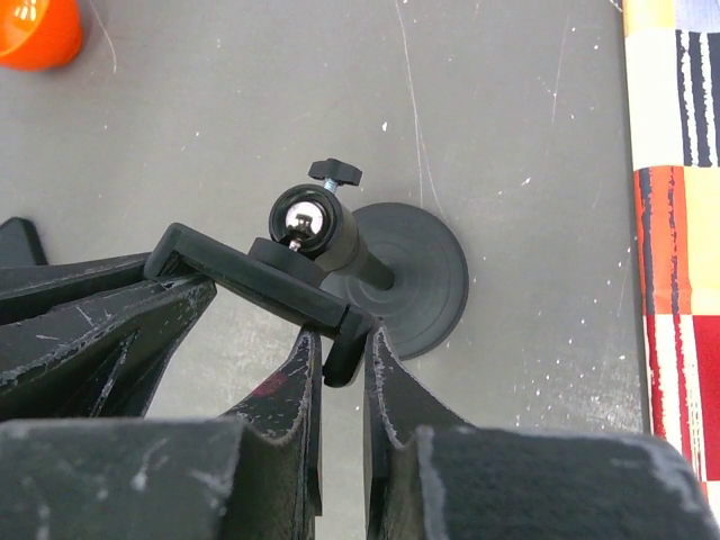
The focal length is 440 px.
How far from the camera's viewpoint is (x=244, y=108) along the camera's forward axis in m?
0.377

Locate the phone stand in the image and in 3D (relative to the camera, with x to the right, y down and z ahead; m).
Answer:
[338, 253], at (-0.008, -0.007, 0.159)

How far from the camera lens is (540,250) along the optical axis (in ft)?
0.970

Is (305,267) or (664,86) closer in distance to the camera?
(305,267)

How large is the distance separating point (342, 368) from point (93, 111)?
1.464 ft

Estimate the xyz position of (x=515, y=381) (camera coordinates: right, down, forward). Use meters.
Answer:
(0.102, 0.071, 0.288)

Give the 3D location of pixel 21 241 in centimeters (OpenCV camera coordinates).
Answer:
(-31.7, -3.0, 40.9)

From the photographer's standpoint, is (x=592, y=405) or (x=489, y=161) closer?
(x=592, y=405)

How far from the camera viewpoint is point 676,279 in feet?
0.852

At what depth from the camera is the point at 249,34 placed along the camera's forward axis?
38.8cm

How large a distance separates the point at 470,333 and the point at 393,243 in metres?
0.082

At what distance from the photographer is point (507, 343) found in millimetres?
293

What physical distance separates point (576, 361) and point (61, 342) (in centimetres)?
27.8

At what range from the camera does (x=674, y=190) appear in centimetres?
26.6

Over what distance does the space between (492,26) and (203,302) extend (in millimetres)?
306

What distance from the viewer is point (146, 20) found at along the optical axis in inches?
16.65

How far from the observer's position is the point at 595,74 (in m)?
0.303
